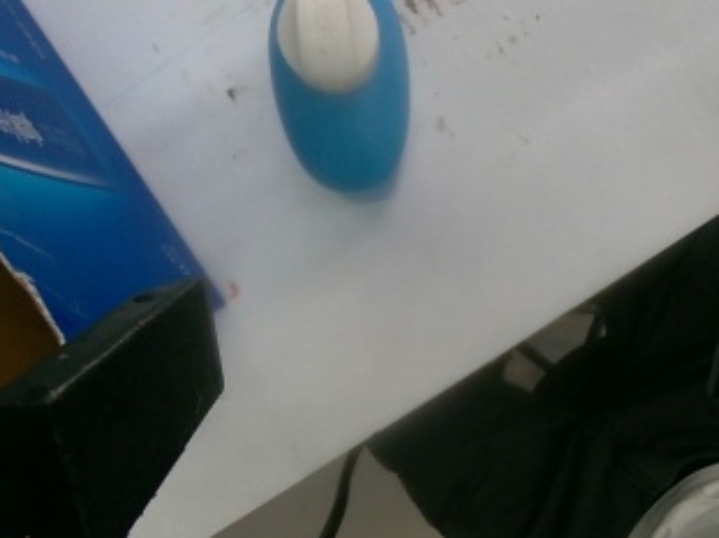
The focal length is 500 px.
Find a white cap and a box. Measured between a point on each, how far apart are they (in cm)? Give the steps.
White cap: at (327, 28), depth ~ 15.4 cm
Box: at (52, 236), depth ~ 22.3 cm
Difference in the image plane ~ 14.7 cm
Depth difference = 22.3 - 15.4 = 6.9 cm
Straight-line distance = sqrt(difference in the image plane**2 + depth difference**2) = sqrt(14.7**2 + 6.9**2) = 16.2 cm
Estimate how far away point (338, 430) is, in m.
0.376
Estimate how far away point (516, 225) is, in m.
0.360
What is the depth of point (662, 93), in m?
0.351
